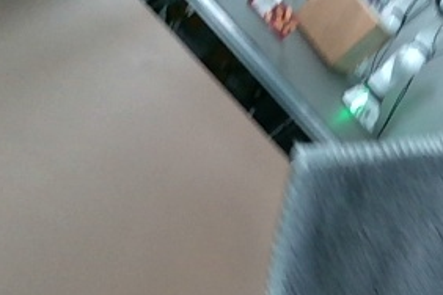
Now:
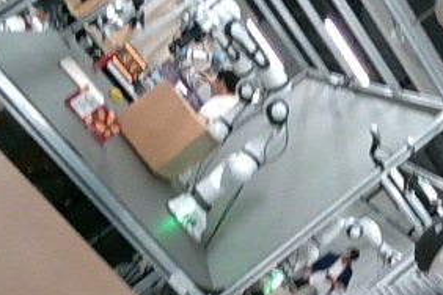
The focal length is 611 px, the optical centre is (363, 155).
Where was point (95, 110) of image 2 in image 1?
[273, 8]
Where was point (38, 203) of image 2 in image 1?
[222, 98]
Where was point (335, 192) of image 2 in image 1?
out of view
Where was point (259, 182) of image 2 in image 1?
[430, 74]
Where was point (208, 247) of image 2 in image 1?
[380, 137]
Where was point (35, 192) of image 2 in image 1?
[219, 88]
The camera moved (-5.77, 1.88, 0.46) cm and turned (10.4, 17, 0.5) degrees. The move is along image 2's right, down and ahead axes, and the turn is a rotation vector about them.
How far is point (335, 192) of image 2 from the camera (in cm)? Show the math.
Match in image 1: out of view, so can't triangulate
Depth ≈ 232.2 cm
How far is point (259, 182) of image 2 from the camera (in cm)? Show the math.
Match in image 1: (430, 74)
Lens distortion: small
With the camera's turn undone = (430, 74) rotated by (-10.4, -17, -0.5) degrees = (247, 186)
Disparity in x = 247 - 259 = -12 px
Pixels from centre = 247 - 363 = -116 px
Depth = (focal length × move right - pixels from centre × move ahead) / disparity = (611 × (-5.77) - (-116) × 0.46) / (-12) = (-3525.47 - (-53.36)) / (-12) = -3472.11 / (-12) = 289.3 cm
